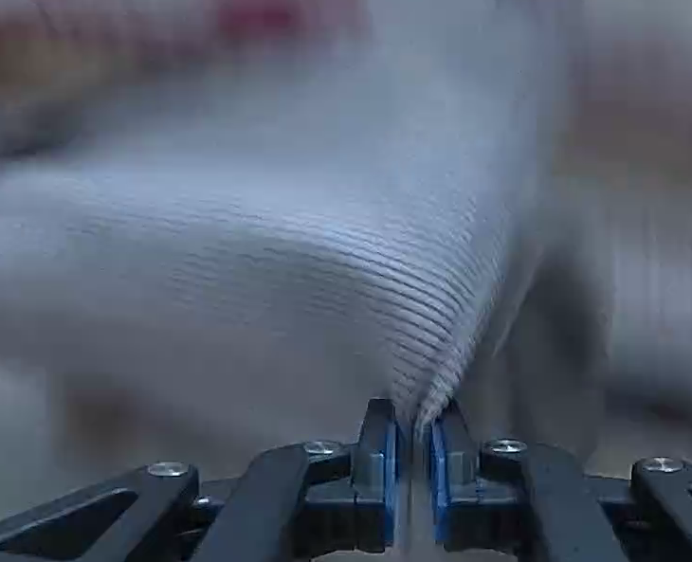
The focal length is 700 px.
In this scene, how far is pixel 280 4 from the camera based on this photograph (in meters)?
0.610

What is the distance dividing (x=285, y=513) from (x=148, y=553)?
0.017 meters

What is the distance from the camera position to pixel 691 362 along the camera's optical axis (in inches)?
16.26

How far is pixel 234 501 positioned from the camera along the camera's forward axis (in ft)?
0.269

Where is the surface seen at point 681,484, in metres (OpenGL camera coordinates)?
(0.042, -0.026, -0.081)

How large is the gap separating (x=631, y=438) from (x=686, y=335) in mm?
94

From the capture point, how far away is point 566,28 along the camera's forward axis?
502mm

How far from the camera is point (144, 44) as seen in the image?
0.721 m

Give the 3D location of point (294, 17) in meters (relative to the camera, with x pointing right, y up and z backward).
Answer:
(-0.049, 0.238, -0.613)

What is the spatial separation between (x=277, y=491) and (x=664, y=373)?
38.8 cm

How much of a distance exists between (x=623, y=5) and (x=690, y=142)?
125mm

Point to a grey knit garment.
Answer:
[245, 245]

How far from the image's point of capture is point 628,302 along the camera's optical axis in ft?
1.507

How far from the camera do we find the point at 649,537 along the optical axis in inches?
3.04

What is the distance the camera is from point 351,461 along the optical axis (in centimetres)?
10.3
